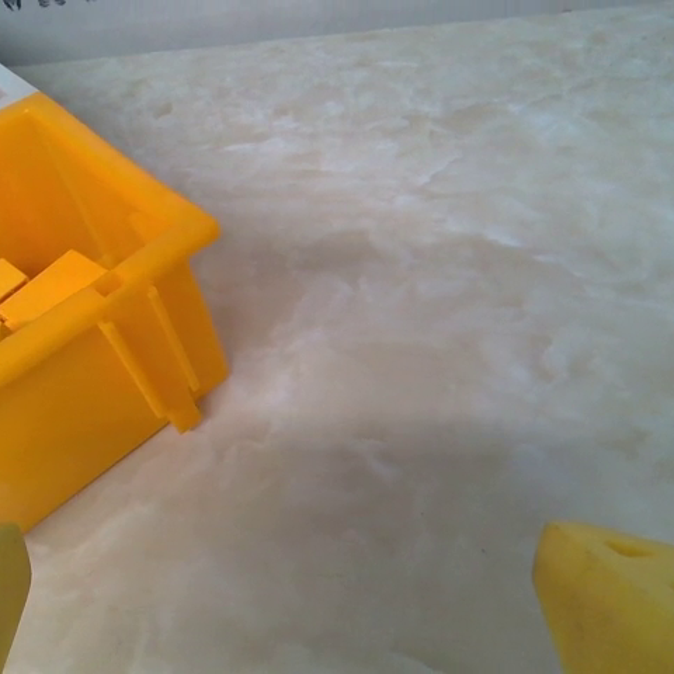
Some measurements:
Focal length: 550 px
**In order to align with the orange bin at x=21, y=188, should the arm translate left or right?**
Left

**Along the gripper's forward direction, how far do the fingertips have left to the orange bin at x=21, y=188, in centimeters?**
15.9 cm

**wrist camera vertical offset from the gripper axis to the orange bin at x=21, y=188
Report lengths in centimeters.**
Up 3.2 cm

